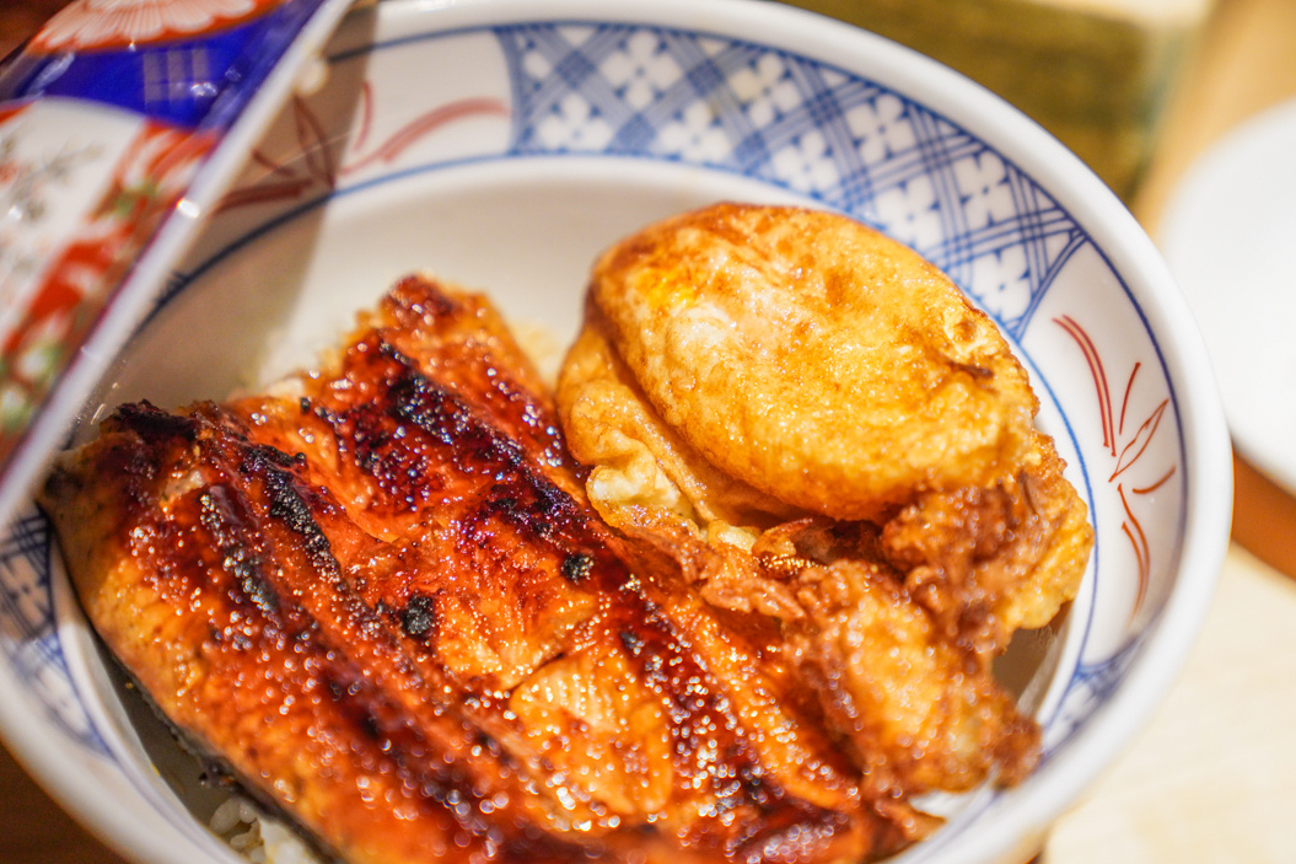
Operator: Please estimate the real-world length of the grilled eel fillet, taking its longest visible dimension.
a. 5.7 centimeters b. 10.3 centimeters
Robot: b
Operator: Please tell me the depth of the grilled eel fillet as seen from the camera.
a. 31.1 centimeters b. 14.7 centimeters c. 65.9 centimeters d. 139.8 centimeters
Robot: b
